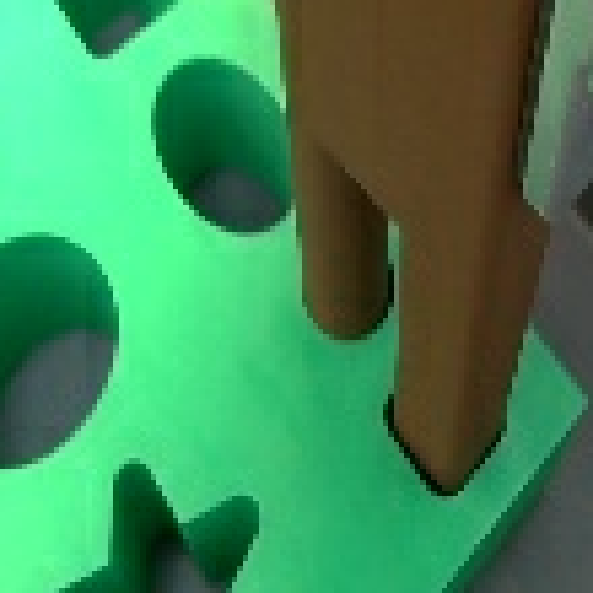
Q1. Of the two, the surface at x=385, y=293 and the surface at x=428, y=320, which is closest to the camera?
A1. The surface at x=428, y=320.

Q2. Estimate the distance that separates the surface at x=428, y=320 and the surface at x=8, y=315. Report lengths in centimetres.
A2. 15.1 centimeters.

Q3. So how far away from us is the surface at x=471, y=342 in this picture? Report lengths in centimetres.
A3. 16.7 centimeters.

